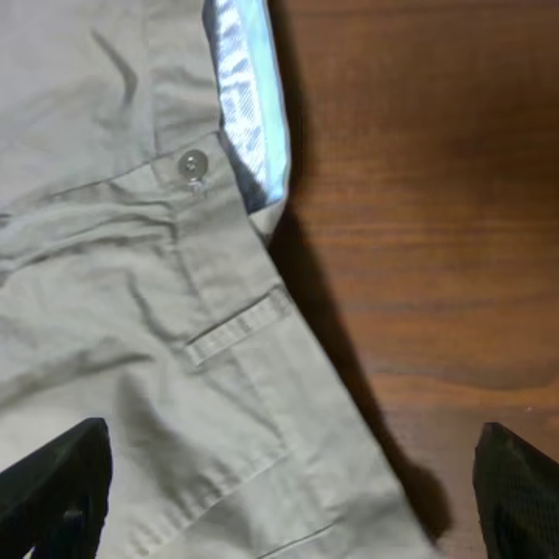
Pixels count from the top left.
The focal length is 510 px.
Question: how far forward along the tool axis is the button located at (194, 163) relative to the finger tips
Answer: 7.4 in ahead.

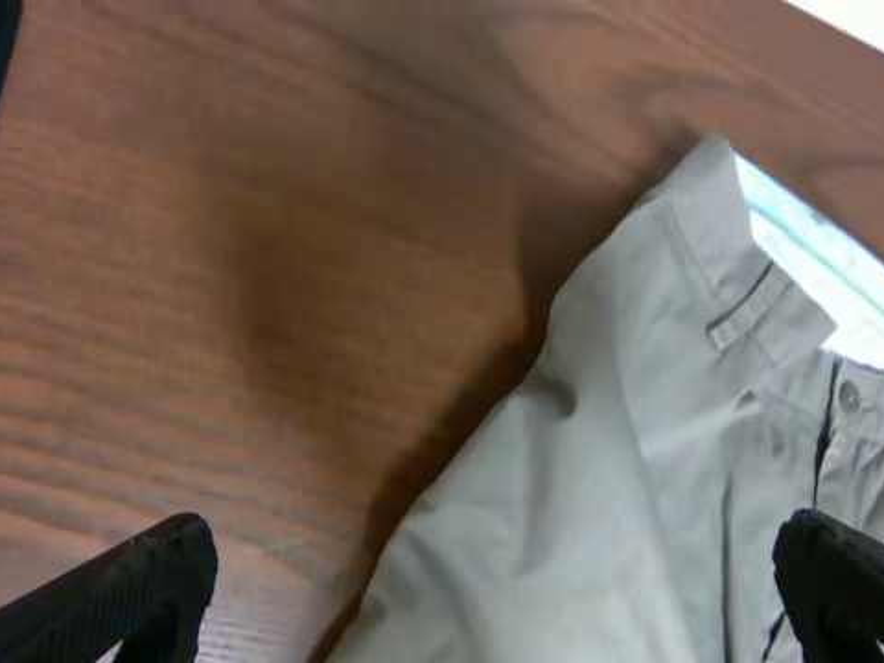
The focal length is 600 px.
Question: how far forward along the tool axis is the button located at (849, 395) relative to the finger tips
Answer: 7.5 in ahead.

